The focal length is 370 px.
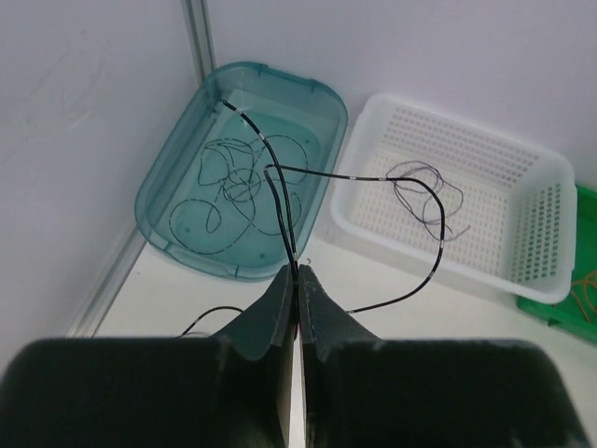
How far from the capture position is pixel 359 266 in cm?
58.9

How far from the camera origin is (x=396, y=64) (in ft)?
1.816

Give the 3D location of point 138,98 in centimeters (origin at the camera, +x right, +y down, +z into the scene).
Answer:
(-23.4, -18.8, 52.2)

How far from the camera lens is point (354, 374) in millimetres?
31

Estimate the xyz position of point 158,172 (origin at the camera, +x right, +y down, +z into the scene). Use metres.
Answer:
(-0.211, -0.085, 0.539)

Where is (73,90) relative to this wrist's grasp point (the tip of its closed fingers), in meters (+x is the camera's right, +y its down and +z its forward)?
(-0.252, -0.172, 0.254)

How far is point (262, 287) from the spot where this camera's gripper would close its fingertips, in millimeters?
420

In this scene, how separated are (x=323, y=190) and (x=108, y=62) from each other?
0.321 m

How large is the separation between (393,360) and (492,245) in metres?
0.666

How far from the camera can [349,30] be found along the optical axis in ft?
1.738

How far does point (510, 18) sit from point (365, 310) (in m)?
0.430

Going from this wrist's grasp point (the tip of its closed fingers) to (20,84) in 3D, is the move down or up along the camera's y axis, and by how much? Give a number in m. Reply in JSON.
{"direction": "up", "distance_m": 0.154}

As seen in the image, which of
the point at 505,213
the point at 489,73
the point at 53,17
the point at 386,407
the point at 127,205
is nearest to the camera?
the point at 386,407

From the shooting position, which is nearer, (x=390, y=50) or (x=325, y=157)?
(x=390, y=50)

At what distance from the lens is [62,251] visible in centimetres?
47.6

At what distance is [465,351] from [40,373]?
0.123ft

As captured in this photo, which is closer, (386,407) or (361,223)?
(386,407)

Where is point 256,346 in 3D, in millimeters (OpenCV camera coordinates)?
(-9, 22, 70)

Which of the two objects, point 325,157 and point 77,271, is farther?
point 325,157

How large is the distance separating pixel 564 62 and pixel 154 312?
2.141ft

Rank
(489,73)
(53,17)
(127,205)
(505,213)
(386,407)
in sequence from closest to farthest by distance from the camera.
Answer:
(386,407)
(53,17)
(489,73)
(127,205)
(505,213)

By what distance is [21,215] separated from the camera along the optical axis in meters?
0.394

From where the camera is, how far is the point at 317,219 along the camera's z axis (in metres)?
0.616

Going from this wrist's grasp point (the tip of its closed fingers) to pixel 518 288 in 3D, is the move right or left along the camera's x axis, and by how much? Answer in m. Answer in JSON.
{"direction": "right", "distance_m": 0.292}

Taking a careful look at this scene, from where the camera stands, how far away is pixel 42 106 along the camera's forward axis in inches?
14.69

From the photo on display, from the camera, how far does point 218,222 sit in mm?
594

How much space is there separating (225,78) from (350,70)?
226mm
